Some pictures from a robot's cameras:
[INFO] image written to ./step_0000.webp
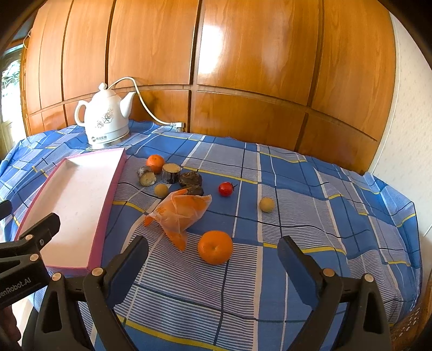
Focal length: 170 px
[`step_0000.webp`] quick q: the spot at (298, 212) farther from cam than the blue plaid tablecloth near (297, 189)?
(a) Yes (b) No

b

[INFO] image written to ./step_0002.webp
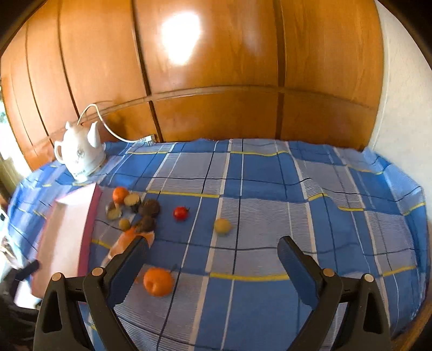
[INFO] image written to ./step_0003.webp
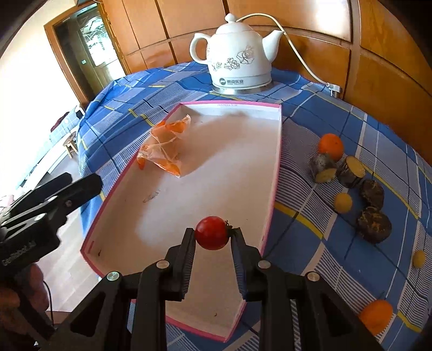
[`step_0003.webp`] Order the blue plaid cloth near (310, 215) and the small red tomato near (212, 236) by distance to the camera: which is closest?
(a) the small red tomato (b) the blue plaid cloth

a

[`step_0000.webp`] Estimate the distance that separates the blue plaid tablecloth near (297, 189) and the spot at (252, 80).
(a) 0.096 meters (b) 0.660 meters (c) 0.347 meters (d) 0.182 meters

c

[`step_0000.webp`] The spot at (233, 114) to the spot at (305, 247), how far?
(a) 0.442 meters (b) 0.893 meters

a

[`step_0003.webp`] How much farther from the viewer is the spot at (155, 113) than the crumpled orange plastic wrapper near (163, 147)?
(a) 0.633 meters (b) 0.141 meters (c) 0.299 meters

b

